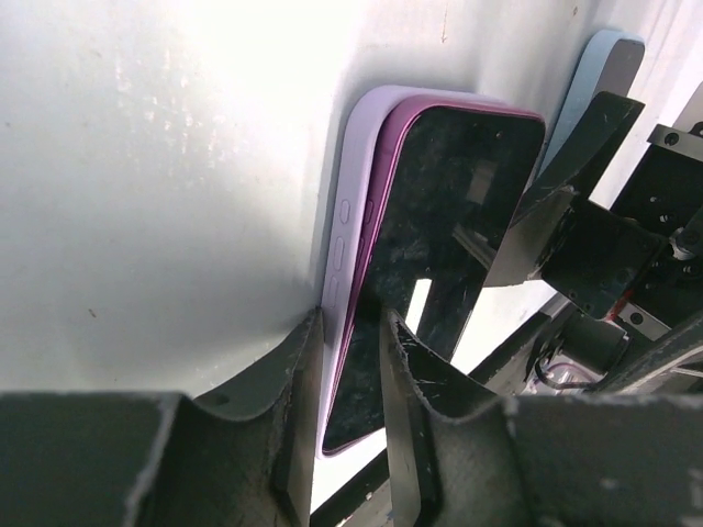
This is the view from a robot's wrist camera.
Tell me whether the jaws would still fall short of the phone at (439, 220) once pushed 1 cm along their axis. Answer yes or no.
Yes.
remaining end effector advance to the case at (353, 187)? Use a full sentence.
The approach depth from the fingertips to the case at (353, 187) is about 0.6 in.
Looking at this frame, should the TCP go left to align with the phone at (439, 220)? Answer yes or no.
No.
